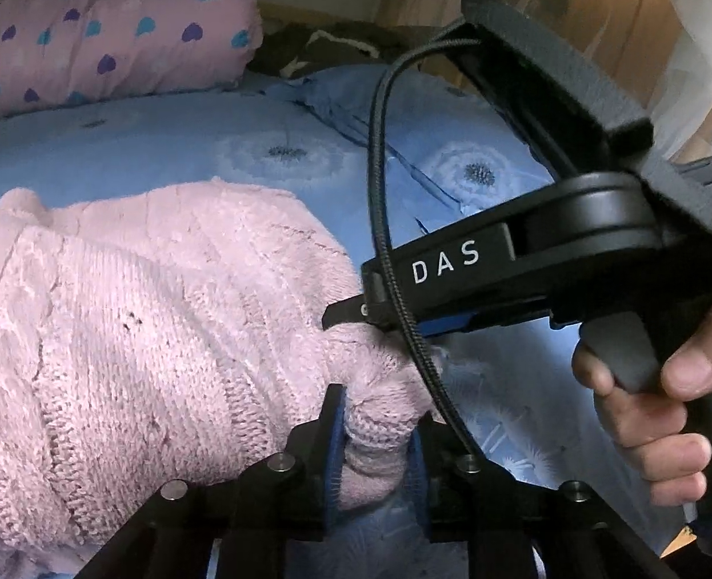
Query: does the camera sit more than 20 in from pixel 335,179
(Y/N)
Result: N
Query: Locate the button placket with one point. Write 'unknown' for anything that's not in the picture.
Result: unknown
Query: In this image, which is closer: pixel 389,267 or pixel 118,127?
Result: pixel 389,267
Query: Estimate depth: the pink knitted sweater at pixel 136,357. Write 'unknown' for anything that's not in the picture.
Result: 3.8 in
